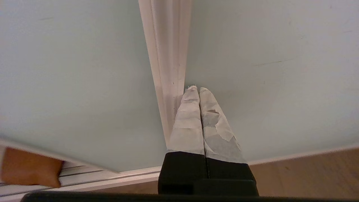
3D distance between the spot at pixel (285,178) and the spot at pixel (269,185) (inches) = 4.0
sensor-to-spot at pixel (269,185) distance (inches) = 34.8
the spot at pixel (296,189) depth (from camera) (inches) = 34.9
